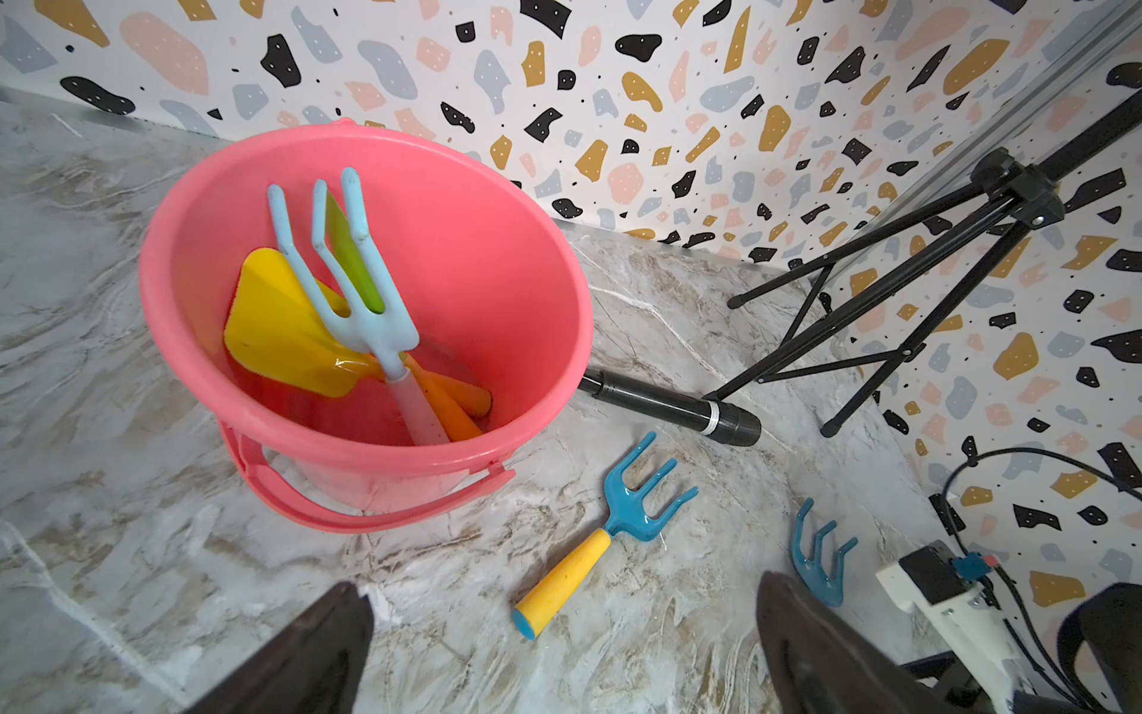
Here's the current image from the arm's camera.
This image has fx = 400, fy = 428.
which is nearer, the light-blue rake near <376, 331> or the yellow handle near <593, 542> light-blue rake
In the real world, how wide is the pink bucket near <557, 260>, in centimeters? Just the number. 20.3
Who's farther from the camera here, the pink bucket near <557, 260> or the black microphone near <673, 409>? black microphone
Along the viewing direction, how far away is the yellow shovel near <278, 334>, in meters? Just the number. 0.232
